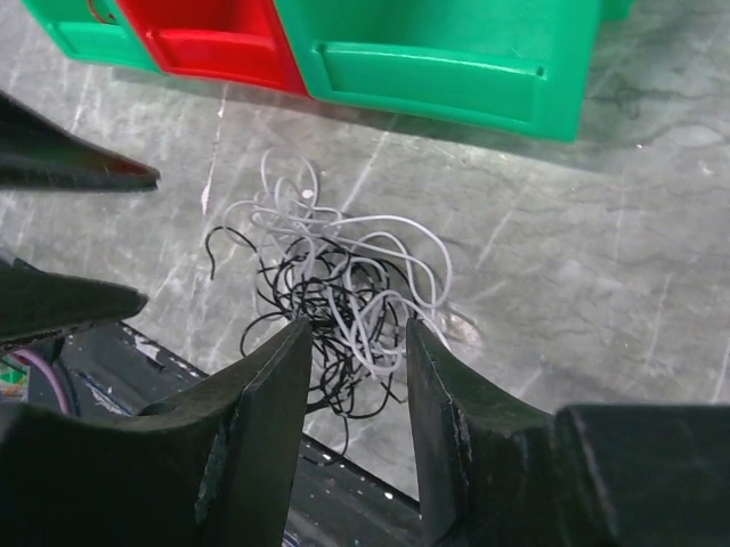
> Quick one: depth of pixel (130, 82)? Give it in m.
Depth: 0.339 meters.
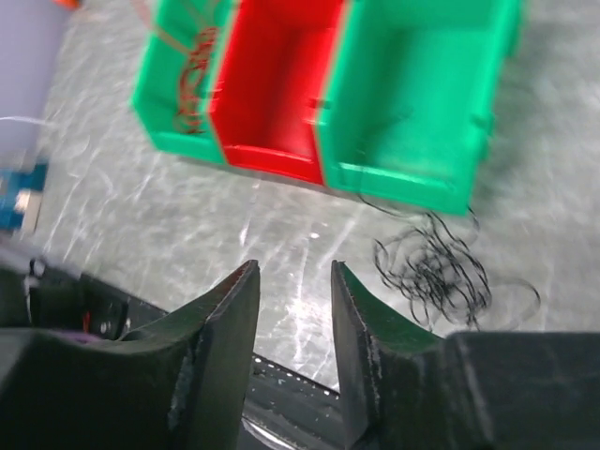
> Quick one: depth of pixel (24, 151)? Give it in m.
Depth: 0.595 meters.
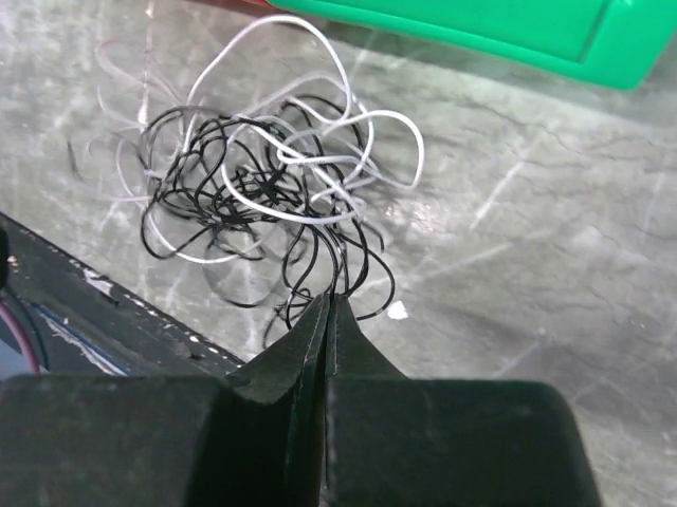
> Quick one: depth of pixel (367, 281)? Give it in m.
Depth: 0.190 meters.
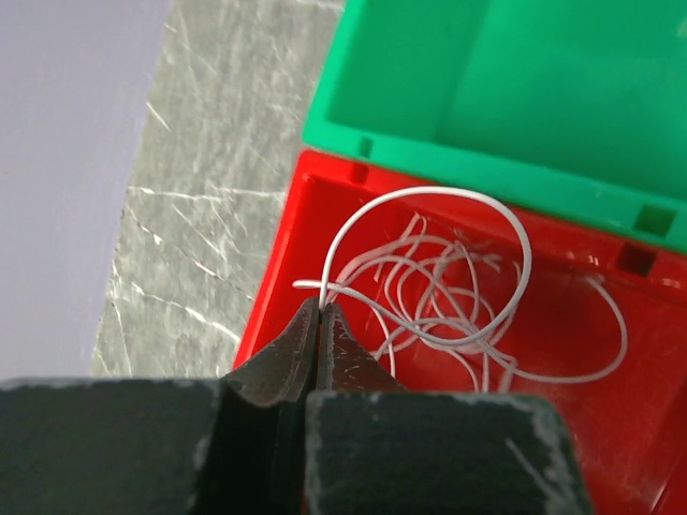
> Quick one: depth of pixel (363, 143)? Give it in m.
Depth: 0.150 meters.
